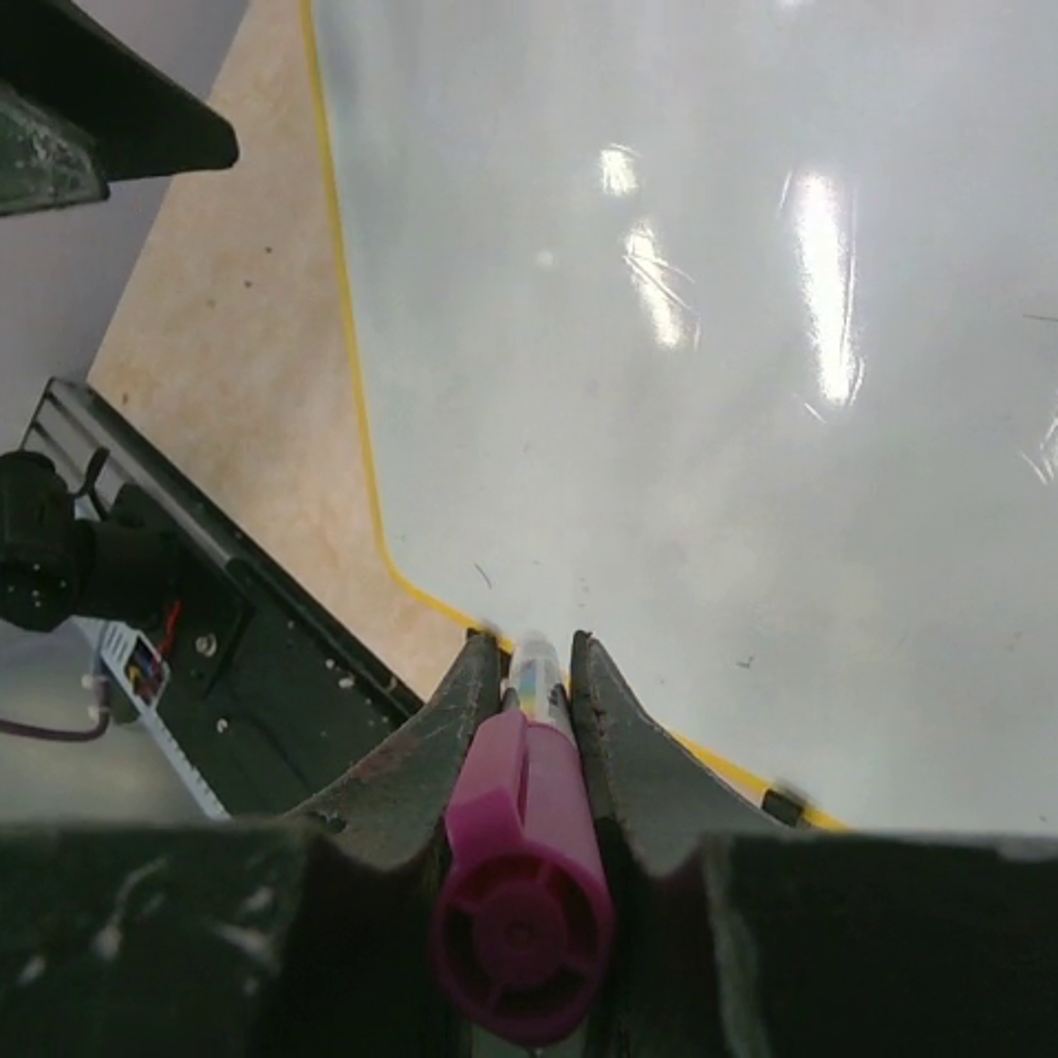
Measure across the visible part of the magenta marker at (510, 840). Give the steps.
Actual span ≈ 1.2 cm
Edges: (448, 833), (599, 851)
Span in pixels = sqrt((599 - 448)^2 + (851 - 833)^2) = 152 px
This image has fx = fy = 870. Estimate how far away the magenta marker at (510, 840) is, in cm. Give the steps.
Depth = focal length * actual span / span in pixels = 870 * 1.2 / 152 = 6.9 cm
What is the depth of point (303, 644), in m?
0.49
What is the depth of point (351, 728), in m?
0.46
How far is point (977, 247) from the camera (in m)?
0.32
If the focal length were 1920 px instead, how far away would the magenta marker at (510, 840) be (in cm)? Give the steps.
Depth = focal length * actual span / span in pixels = 1920 * 1.2 / 152 = 15.2 cm
